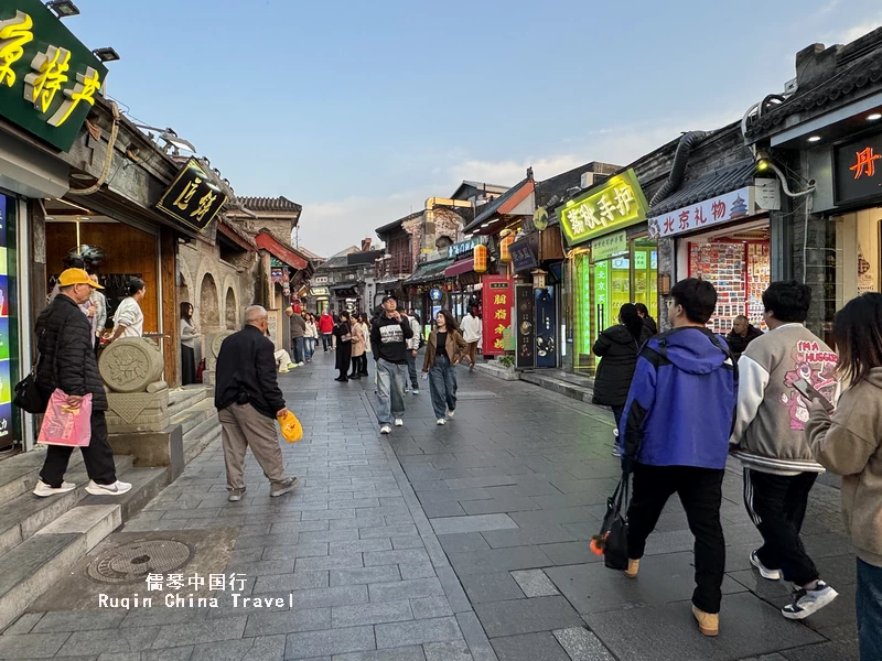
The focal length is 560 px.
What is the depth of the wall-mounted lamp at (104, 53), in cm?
560.5
